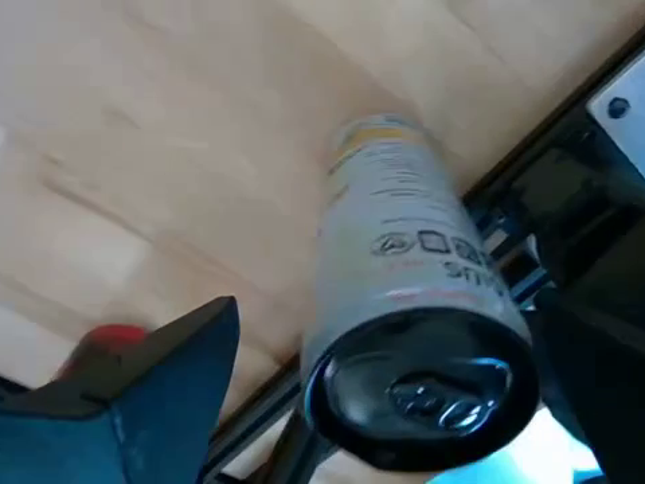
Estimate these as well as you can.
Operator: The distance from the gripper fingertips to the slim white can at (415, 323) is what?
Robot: 17 mm
